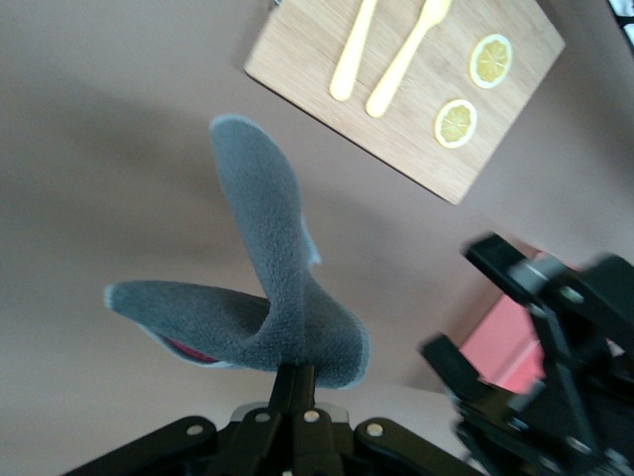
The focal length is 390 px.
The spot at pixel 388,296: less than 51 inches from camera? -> Yes
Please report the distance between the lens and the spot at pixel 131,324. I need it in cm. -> 45.7
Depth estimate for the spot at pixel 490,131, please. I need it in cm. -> 52.4
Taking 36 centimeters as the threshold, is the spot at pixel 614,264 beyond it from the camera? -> No
